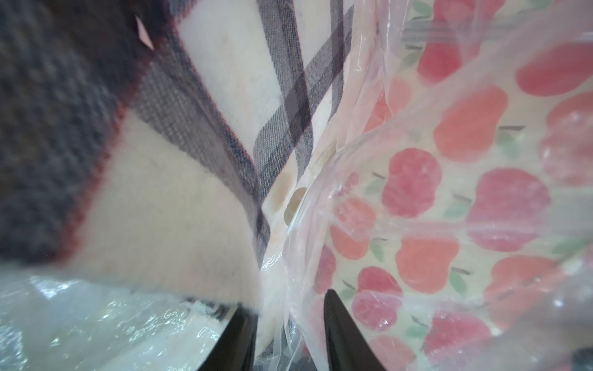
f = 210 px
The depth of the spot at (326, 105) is 30.2 cm.
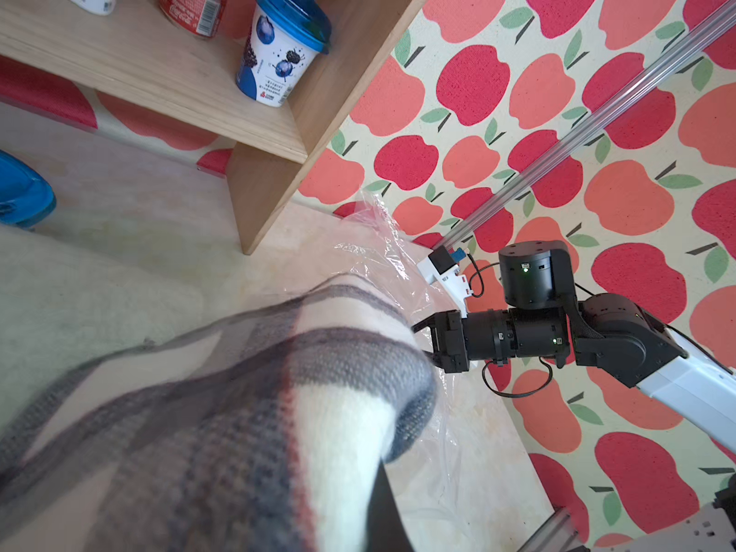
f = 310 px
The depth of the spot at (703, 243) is 66.7 cm.
